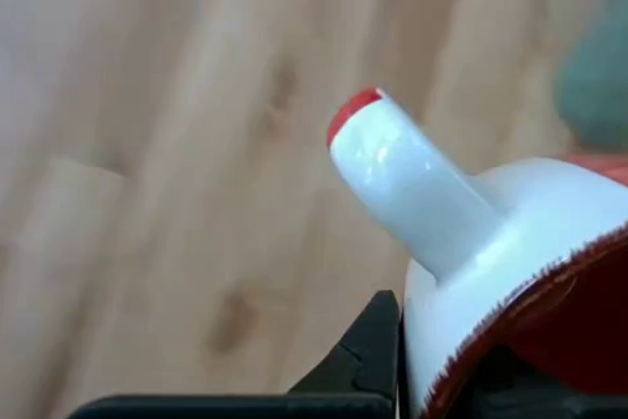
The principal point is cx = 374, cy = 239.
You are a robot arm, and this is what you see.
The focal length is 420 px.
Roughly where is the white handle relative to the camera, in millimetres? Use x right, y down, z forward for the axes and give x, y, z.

(8, -6, 66)

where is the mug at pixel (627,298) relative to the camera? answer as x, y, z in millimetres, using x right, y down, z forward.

(67, 16, 110)

